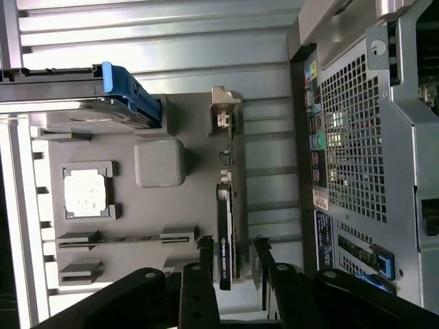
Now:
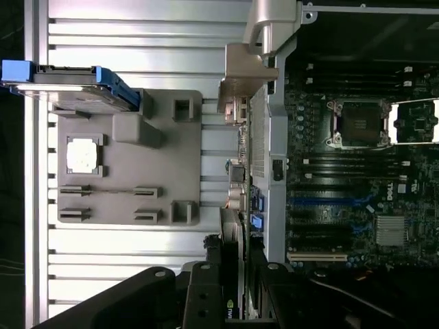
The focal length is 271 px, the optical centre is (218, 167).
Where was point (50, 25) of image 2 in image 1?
[21, 20]
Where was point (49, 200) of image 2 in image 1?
[45, 257]
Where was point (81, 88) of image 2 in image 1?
[80, 104]
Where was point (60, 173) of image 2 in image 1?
[57, 220]
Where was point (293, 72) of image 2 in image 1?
hidden
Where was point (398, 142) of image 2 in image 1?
out of view
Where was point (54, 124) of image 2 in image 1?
[42, 154]
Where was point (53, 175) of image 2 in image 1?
[48, 224]
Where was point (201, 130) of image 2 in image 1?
[244, 143]
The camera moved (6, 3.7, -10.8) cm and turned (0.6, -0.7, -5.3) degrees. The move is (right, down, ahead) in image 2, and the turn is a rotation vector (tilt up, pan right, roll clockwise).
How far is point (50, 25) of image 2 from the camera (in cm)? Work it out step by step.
In image 1: (21, 20)
Lens distortion: small
Without the rotation = (21, 20) rotated by (-0.6, 0.7, 5.3) degrees = (41, 8)
Disparity in y = 8 - 25 = -17 px
Pixels from centre = 8 - 167 = -159 px
Depth = (focal length * move down - pixels from centre * move ahead) / disparity = (271 * 3.7 - (-159) * (-10.8)) / (-17) = (1002.7 - 1717.2) / (-17) = -714.5 / (-17) = 42.0 cm
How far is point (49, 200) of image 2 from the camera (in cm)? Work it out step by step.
In image 1: (45, 257)
Lens distortion: small
Without the rotation = (45, 257) rotated by (-0.6, 0.7, 5.3) degrees = (41, 243)
Disparity in y = 243 - 200 = 43 px
Pixels from centre = 243 - 167 = 76 px
Depth = (focal length * move down - pixels from centre * move ahead) / disparity = (271 * 3.7 - 76 * (-10.8)) / 43 = (1002.7 - (-820.8)) / 43 = 1823.5 / 43 = 42.4 cm
